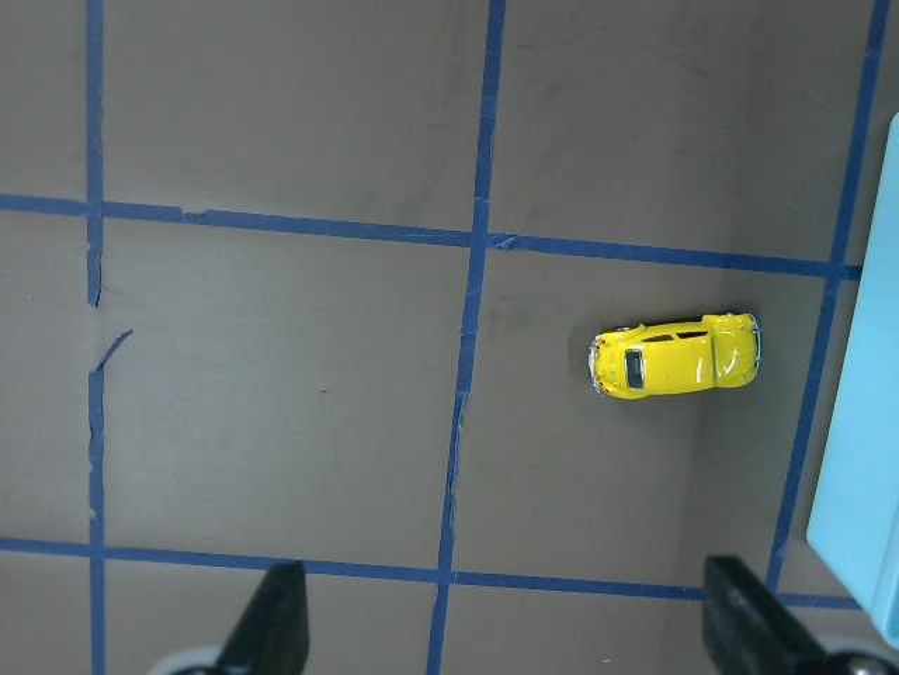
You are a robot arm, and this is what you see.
<question>In this image, how far are the gripper's fingertips from the yellow beetle car? Reply in plain English.</question>
<answer>Measured from the fingertips, the yellow beetle car is 298 millimetres away.</answer>
